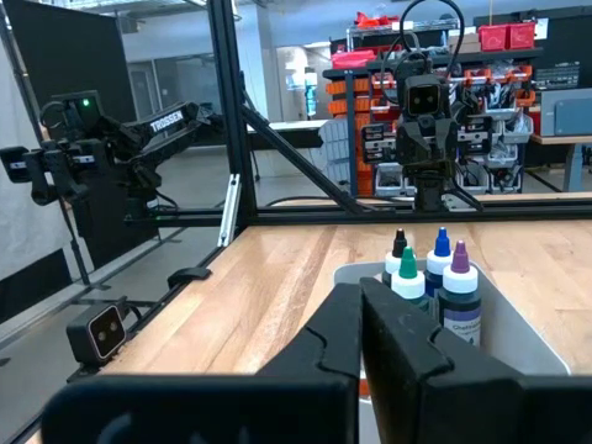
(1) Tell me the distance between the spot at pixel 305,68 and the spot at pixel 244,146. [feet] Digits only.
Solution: 13.3
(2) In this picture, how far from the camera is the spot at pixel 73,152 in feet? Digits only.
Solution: 2.1
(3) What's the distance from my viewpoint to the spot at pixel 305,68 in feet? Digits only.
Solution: 14.7
